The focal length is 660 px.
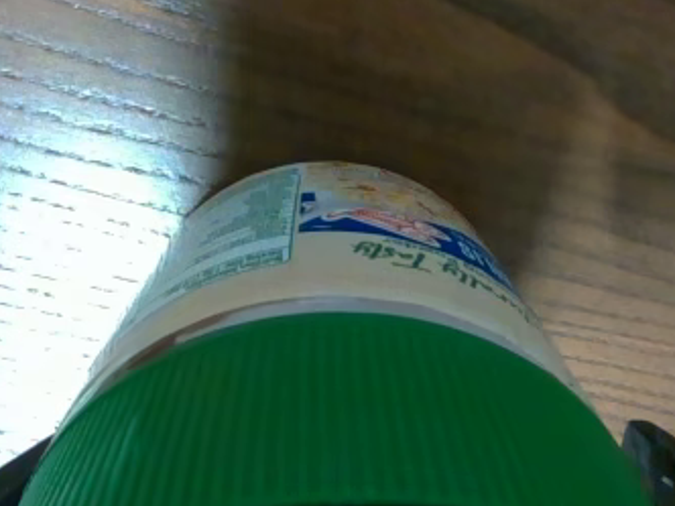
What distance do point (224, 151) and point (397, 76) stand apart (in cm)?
3.3

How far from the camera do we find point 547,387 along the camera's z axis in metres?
0.065

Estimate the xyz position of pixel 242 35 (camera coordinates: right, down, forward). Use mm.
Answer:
(-16, -36, 110)

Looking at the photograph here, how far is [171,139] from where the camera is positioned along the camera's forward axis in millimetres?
116

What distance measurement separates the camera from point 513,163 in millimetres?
119

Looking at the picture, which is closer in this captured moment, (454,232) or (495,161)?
(454,232)

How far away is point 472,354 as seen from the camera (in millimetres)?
62

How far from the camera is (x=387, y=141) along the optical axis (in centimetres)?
11.7

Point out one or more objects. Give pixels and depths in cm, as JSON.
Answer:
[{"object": "ribbed green lid", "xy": [348, 431], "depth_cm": 5.0}]

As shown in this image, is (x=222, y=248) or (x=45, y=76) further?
(x=45, y=76)

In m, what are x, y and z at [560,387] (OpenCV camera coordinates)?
(0.023, 0.014, 0.068)

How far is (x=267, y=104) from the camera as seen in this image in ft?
0.374

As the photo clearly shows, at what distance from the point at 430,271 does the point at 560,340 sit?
6.9cm

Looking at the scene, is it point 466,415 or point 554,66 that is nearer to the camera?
point 466,415

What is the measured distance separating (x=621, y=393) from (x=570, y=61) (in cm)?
7.0

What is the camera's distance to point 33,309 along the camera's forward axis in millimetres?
127

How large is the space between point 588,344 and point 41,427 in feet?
0.371

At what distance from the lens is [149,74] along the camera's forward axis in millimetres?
112
